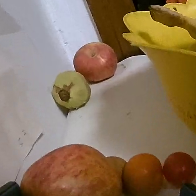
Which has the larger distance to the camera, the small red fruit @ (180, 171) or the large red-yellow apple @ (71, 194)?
The small red fruit

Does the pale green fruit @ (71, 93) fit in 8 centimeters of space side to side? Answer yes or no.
Yes

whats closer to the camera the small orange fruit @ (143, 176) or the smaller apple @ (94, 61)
The small orange fruit

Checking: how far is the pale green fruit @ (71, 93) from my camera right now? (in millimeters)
311 millimeters

